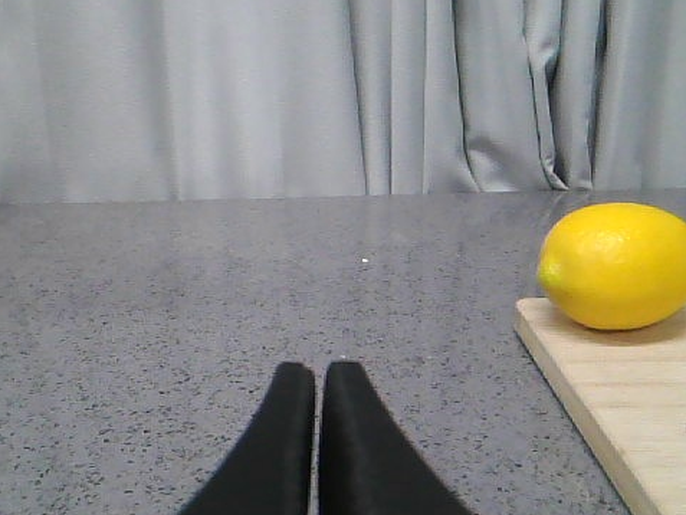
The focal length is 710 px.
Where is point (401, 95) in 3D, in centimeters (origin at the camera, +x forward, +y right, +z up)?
(69.9, 5.9, 16.1)

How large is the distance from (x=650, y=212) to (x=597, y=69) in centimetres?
38.1

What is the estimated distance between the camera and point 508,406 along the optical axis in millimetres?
345

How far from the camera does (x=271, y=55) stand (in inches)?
27.06

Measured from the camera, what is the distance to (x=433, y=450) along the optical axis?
31.2 centimetres

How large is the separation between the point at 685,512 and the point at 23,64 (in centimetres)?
65.7

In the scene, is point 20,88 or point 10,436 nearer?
point 10,436

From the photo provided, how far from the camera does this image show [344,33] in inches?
27.02

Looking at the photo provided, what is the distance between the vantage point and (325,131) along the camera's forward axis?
71.1 centimetres

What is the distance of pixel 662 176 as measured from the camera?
2.505 feet

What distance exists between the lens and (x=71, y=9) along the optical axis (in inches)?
25.95

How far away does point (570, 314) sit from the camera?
36.6 centimetres

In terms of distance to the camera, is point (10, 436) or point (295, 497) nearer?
point (295, 497)

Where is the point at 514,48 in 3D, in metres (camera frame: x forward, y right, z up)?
(0.674, 0.163, 0.200)

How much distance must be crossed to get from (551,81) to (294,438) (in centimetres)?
67.1

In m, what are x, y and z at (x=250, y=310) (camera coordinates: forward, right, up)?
(0.457, -0.059, -0.034)

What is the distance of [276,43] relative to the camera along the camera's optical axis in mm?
683

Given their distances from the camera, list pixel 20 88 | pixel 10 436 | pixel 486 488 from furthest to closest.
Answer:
pixel 20 88 > pixel 10 436 > pixel 486 488

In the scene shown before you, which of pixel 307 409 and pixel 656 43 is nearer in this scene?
pixel 307 409

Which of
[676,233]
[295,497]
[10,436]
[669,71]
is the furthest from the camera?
[669,71]

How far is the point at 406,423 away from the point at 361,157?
1.439 ft

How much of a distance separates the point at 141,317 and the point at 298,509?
394mm

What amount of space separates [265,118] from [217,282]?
258mm
